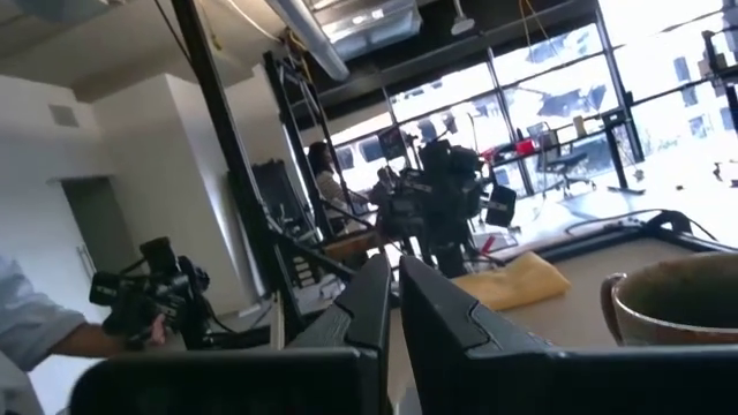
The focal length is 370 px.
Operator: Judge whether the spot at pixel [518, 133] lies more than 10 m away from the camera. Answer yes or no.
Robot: No.
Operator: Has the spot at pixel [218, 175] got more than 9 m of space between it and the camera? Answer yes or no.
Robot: No.
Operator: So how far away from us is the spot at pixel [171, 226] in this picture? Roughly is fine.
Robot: 4.2 m, roughly.
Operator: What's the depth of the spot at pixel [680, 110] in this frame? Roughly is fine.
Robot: Approximately 4.0 m.
